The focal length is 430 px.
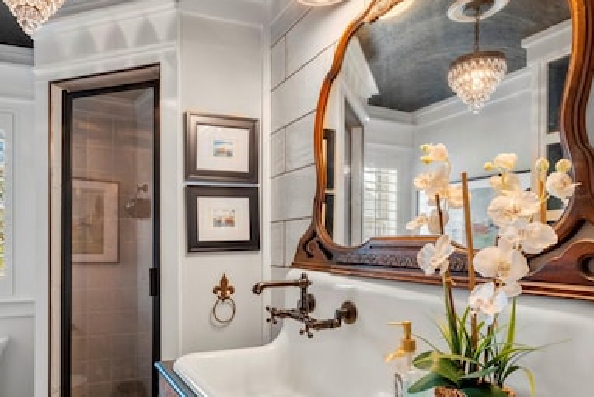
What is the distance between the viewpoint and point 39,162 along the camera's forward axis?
5.92 ft

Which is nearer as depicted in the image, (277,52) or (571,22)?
(571,22)

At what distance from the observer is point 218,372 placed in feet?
4.35

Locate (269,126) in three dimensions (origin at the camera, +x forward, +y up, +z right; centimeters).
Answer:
(193, 31, -14)

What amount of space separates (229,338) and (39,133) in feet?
4.18

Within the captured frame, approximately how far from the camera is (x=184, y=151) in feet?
5.74

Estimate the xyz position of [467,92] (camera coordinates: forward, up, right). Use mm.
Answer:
(1099, 233, 374)

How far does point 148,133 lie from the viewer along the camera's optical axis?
1909mm

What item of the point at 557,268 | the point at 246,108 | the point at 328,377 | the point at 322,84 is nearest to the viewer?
the point at 557,268

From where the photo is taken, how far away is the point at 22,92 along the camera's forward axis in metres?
2.24

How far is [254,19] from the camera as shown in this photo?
1965 mm

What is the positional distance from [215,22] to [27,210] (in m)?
1.41

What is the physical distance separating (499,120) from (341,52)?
623 mm

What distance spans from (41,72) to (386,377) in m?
1.90

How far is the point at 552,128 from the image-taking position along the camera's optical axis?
902 millimetres

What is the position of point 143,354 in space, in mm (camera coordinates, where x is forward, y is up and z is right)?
(1862, -738, -730)

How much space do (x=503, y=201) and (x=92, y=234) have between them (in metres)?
1.77

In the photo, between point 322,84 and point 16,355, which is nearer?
point 322,84

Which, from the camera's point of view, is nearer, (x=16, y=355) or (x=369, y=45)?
(x=369, y=45)

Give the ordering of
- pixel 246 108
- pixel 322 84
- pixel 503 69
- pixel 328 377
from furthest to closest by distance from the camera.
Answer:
1. pixel 246 108
2. pixel 322 84
3. pixel 328 377
4. pixel 503 69

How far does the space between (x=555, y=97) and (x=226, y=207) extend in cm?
121

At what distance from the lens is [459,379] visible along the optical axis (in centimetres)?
74

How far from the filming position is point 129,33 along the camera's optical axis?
182 cm
